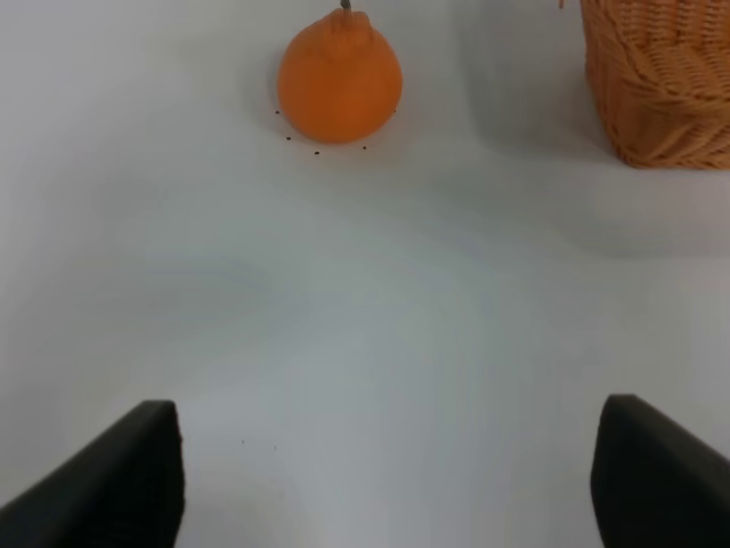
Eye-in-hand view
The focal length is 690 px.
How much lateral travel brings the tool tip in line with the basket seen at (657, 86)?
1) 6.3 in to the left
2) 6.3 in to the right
2

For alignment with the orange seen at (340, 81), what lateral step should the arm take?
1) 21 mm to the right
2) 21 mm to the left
2

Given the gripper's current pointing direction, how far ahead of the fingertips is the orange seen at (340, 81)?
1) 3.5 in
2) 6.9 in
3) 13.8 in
3

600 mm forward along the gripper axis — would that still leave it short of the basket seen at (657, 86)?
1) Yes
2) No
2

